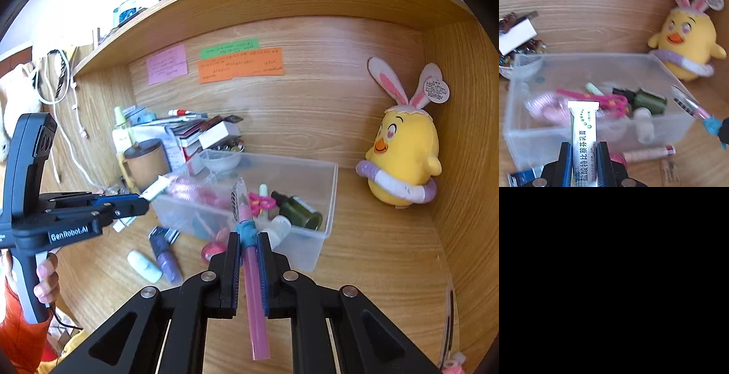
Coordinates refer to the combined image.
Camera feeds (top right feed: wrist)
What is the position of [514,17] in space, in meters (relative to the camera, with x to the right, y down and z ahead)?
(-0.166, -0.135, 0.266)

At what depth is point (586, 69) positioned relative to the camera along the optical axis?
0.32 meters

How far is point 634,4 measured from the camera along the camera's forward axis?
0.41 meters

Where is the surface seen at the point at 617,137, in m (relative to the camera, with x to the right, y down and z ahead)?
(0.004, 0.051, 0.212)

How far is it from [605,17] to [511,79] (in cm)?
27.7

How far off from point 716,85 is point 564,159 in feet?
1.55

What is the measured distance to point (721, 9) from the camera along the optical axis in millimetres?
383

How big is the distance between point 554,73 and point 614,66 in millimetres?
110

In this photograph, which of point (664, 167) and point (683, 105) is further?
point (664, 167)

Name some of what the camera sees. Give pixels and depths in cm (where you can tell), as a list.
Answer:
- clear bin (672,130)
- tube (584,145): 11.9 cm

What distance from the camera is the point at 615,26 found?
1.413 ft

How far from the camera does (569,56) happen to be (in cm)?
29.0

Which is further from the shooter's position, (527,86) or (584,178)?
(527,86)

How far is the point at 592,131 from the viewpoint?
0.406 feet

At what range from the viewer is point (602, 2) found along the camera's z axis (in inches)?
14.89

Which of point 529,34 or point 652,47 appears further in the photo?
point 652,47

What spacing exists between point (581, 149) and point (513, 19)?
0.869ft

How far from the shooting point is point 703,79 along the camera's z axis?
1.600 feet
